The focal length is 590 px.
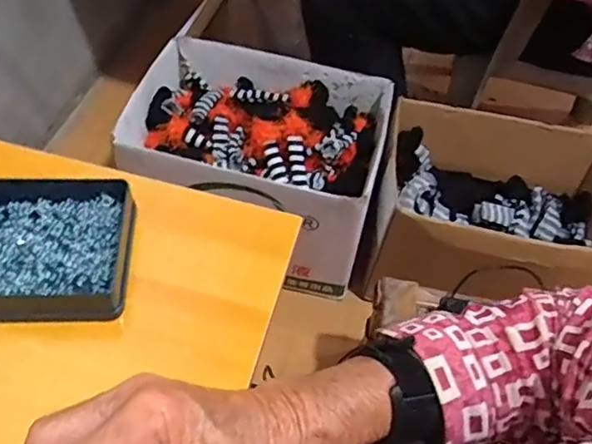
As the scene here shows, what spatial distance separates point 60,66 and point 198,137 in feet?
1.355

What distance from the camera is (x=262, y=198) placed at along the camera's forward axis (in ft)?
2.755

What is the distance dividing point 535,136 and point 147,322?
2.631ft

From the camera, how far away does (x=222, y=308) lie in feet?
1.383

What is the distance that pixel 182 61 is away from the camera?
1.025 metres

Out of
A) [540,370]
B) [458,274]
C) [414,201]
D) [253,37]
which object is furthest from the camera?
[253,37]

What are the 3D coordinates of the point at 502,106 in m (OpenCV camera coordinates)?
(0.475, -0.265, 1.361)

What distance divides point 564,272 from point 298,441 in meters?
0.673

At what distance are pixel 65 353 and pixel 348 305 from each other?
66.2 cm

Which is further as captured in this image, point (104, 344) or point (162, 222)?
point (162, 222)

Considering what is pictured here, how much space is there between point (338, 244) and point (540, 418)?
550 mm

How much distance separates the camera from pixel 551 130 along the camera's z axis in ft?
3.225

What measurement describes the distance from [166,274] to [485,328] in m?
0.226

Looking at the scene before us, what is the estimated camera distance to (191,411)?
0.265m

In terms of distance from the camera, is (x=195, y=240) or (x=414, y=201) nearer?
(x=195, y=240)

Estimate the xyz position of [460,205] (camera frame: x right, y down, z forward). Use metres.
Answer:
(0.284, -0.028, 1.022)

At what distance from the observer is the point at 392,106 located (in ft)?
3.171

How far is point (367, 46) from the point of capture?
3.019ft

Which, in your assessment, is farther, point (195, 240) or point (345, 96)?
point (345, 96)

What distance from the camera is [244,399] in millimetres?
293

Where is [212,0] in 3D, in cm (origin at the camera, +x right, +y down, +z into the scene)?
(-15.9, -42.0, 110.9)

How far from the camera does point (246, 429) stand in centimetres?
27.7

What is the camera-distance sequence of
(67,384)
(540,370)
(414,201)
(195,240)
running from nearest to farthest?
(540,370), (67,384), (195,240), (414,201)
